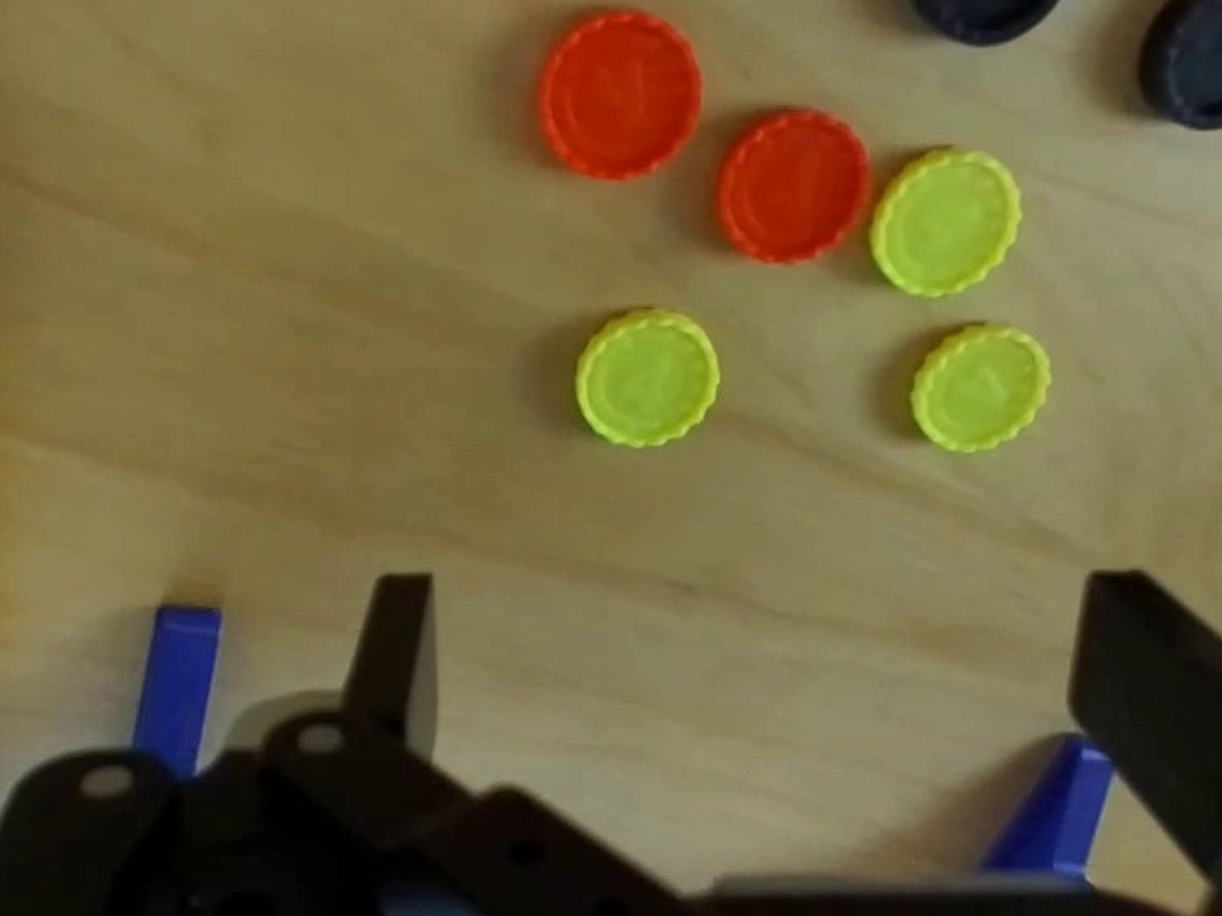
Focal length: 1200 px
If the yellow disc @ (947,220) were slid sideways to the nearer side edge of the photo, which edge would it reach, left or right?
right

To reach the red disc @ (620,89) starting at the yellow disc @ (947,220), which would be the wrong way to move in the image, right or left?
right

